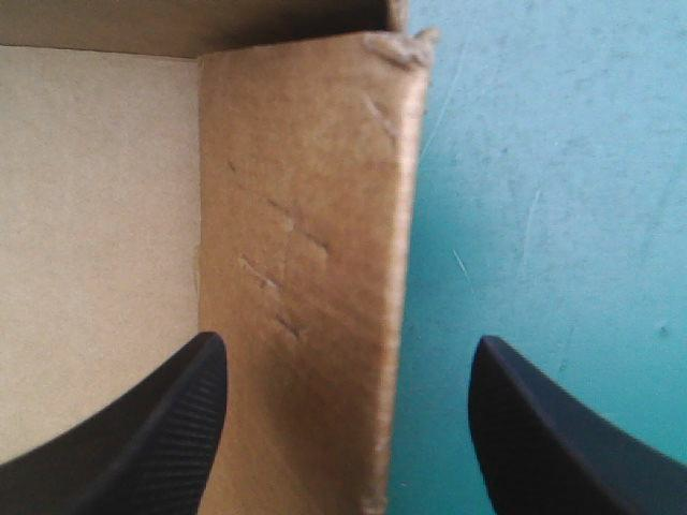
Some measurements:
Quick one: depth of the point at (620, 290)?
Around 189 millimetres.
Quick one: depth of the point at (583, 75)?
Around 178 millimetres.
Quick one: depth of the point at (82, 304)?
Around 202 millimetres.
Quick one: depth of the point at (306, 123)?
Around 103 millimetres.
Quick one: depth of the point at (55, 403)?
Around 210 millimetres.
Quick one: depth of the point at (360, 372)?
Around 94 millimetres.
